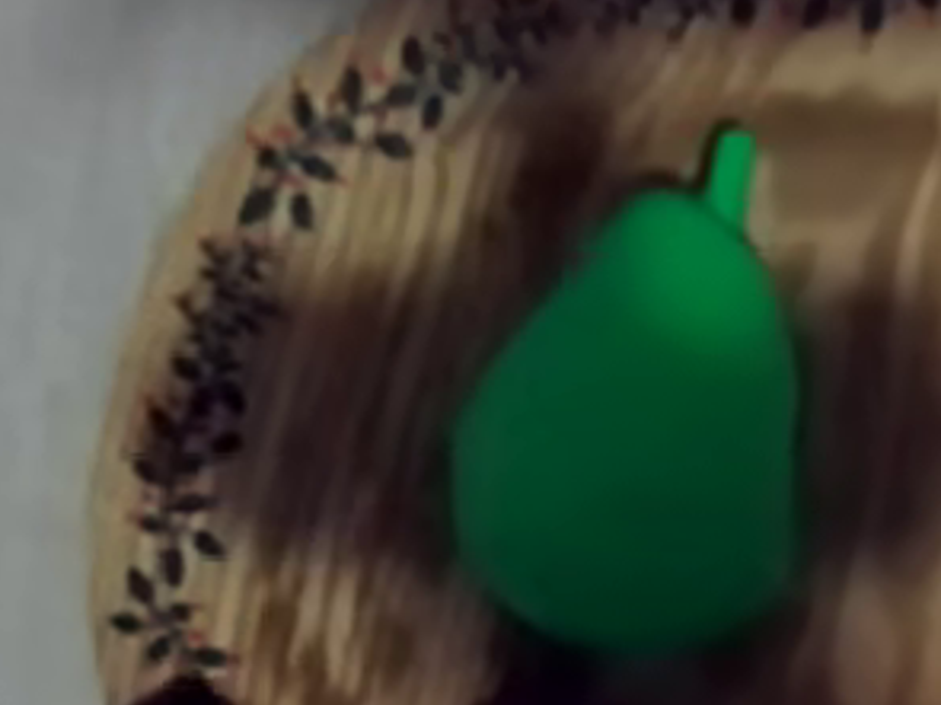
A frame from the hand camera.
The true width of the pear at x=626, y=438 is 5.4 cm.
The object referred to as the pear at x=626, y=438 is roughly 7.7 cm long.
